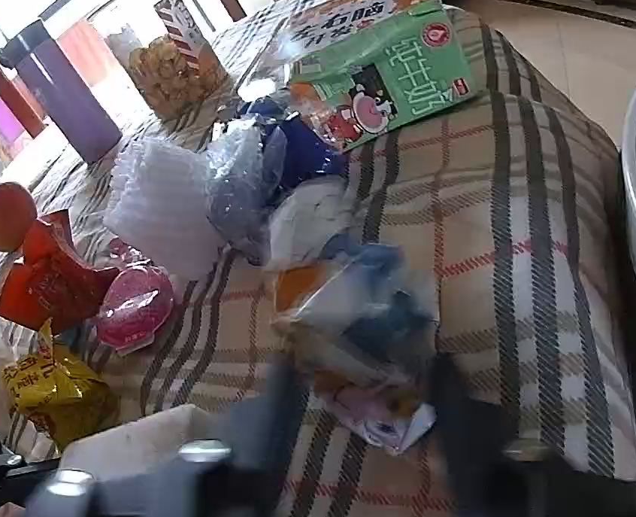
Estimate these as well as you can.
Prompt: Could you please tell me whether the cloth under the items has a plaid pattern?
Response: Yes, it does.

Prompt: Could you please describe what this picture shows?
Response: A gripper reaches over a plaid cloth strewn with crumpled wrappers and packaging, with a green carton, a dark purple bottle and a clear container of snacks further back.

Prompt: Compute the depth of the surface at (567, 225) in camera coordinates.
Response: The surface at (567, 225) sits about 13.3 centimeters away.

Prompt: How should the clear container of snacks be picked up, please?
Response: Grip its sides gently and keep it upright.

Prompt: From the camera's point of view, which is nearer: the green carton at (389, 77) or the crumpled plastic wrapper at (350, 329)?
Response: The crumpled plastic wrapper, I think.

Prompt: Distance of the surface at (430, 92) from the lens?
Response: Maybe 21.0 centimeters.

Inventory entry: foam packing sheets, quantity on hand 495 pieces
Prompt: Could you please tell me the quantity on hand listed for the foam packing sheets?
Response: 495 pieces

